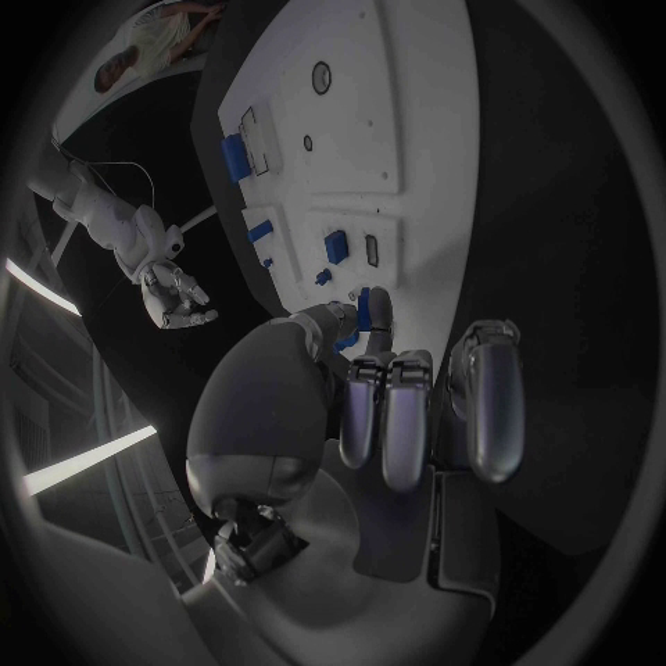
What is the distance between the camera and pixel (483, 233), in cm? 9.4 centimetres
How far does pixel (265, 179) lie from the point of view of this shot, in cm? 23.1 centimetres
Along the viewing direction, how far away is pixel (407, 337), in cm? 19.2 centimetres
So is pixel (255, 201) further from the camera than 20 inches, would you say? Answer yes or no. No
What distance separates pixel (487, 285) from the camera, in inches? 4.2 inches
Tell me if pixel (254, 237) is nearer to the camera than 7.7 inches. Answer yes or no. No
